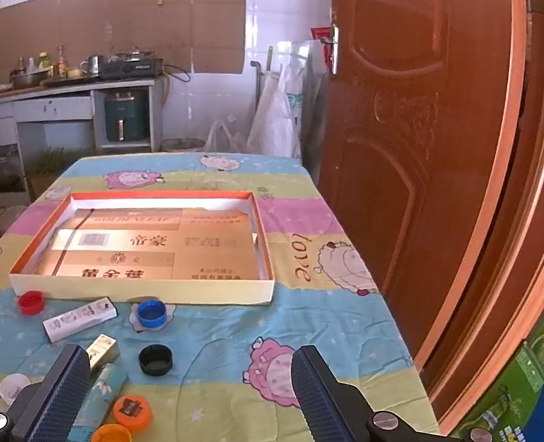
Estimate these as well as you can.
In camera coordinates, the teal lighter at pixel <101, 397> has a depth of nine inches.
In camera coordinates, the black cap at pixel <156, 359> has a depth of eleven inches.
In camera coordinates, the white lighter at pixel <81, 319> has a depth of twelve inches.
